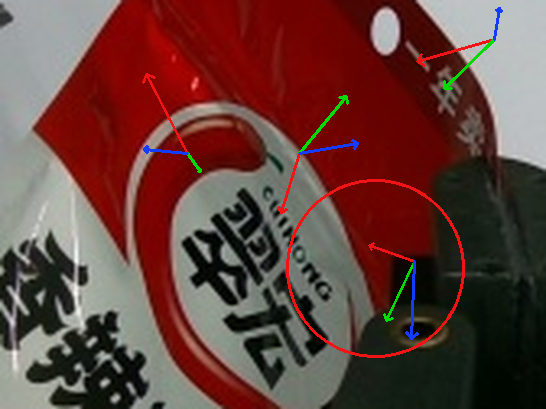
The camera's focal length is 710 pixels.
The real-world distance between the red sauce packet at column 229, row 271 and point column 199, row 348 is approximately 0.8 inches.
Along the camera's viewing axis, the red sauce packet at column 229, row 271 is 6.6 inches out.
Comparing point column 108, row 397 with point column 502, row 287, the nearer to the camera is point column 502, row 287.
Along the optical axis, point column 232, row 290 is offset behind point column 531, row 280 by 3.5 inches.
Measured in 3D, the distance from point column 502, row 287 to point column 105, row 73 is 5.5 inches.
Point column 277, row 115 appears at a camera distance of 6.1 inches.
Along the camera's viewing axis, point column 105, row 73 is 7.5 inches out.
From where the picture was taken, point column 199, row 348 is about 6.7 inches away.
